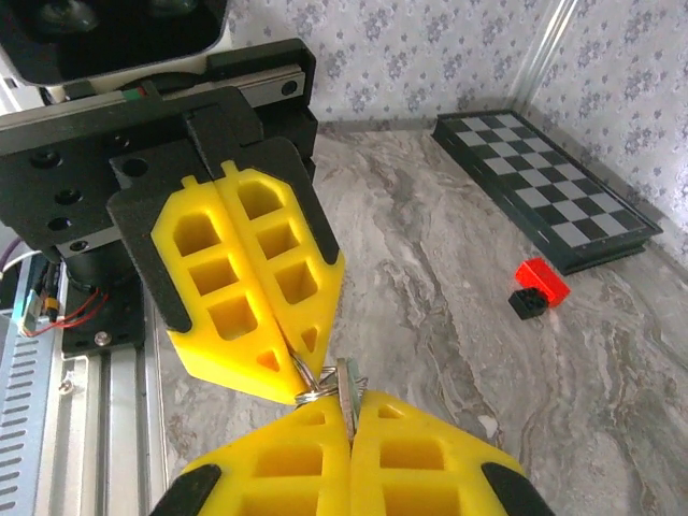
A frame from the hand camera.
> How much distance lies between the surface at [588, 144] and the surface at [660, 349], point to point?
409 millimeters
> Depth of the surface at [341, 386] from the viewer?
87 millimeters
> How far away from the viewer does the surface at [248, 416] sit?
378 millimeters
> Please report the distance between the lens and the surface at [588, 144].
757 millimeters
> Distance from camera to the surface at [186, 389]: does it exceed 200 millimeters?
yes
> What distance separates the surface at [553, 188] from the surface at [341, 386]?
654 millimeters
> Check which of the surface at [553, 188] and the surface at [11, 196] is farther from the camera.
the surface at [553, 188]
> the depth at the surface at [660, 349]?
507 millimeters
